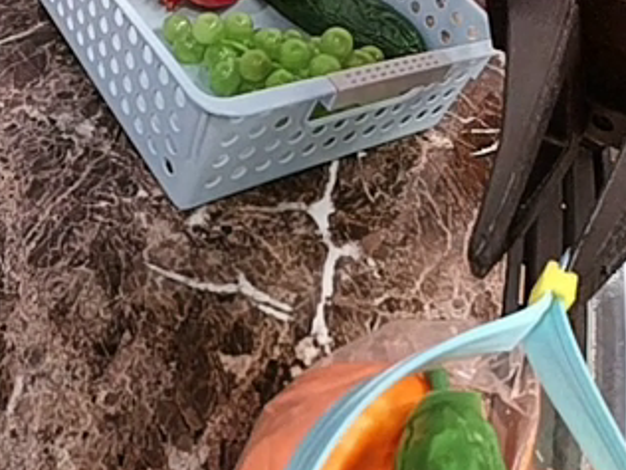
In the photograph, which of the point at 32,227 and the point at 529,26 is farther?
the point at 32,227

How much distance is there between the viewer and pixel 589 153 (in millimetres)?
213

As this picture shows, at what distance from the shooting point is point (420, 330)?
334 mm

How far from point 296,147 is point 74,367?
154 millimetres

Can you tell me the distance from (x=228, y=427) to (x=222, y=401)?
0.012 meters

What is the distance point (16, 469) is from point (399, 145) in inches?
11.20

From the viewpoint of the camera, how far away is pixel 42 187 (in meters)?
0.313

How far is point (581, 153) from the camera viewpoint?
0.204m

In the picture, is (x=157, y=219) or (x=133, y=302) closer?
(x=133, y=302)

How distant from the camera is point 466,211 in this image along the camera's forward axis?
39.9cm

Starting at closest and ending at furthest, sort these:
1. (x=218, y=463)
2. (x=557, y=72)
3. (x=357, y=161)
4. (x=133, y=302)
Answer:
1. (x=557, y=72)
2. (x=218, y=463)
3. (x=133, y=302)
4. (x=357, y=161)

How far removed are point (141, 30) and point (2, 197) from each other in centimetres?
10.5

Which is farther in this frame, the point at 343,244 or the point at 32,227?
the point at 343,244

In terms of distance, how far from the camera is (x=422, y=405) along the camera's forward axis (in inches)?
5.70

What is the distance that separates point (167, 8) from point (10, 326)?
0.243 m

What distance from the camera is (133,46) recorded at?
0.294 m

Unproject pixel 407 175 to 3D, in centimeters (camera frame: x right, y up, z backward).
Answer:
(5.6, 3.5, -39.9)

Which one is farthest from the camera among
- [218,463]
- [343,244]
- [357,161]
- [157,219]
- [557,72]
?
[357,161]

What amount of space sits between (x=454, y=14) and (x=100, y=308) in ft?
0.880

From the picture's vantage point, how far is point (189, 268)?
313 millimetres

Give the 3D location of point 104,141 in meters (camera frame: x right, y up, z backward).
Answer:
(-0.108, 0.050, -0.341)

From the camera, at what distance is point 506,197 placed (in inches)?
6.54

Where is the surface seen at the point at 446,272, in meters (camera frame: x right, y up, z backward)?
(0.073, -0.020, -0.364)
